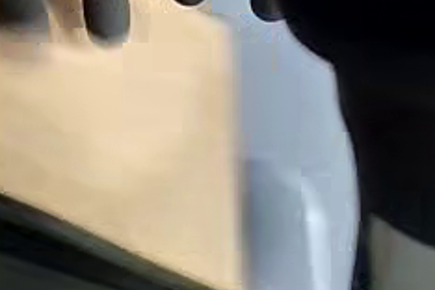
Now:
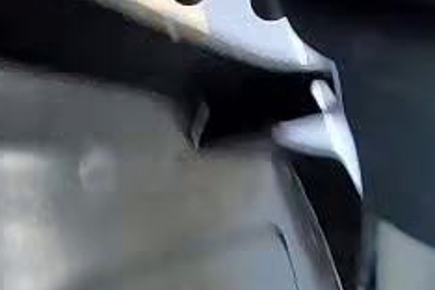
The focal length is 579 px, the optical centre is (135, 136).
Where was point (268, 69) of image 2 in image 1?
out of view
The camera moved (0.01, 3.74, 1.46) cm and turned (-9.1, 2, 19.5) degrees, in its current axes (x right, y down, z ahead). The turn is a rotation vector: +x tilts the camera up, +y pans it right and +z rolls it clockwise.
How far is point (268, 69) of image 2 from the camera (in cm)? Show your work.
Same point in image 1: out of view, so can't triangulate
Estimated depth ~ 18.2 cm
